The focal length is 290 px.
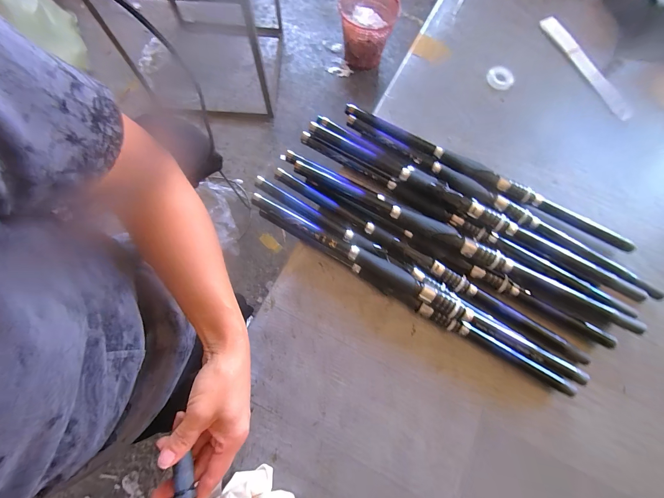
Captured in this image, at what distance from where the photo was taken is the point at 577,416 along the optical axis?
0.417 meters

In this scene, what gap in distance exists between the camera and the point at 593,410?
1.377ft

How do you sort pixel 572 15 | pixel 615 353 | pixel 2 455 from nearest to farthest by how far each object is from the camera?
1. pixel 2 455
2. pixel 615 353
3. pixel 572 15

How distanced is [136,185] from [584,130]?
72.8cm

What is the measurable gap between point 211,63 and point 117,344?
1652mm

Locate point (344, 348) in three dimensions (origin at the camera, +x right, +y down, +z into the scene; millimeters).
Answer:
(19, 146, 428)

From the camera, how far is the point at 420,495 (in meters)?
0.381

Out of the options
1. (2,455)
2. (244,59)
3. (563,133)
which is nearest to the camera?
(2,455)

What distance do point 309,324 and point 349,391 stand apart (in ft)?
0.357

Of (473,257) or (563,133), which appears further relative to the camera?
(563,133)

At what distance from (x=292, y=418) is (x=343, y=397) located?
0.248ft

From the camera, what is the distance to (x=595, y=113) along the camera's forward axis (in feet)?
1.843

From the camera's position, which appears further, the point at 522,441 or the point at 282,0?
the point at 282,0

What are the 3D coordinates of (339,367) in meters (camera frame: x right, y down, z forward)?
(0.011, 0.171, 0.421)

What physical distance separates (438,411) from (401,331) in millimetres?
116

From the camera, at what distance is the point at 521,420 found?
0.412m

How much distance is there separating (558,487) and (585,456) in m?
0.058

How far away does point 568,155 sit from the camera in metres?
0.529

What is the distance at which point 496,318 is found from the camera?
43.2 centimetres

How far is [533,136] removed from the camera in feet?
1.762

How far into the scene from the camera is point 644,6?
591 millimetres

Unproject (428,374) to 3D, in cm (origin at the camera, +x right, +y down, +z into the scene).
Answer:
(14.0, 18.2, 42.4)

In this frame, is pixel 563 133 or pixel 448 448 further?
pixel 563 133
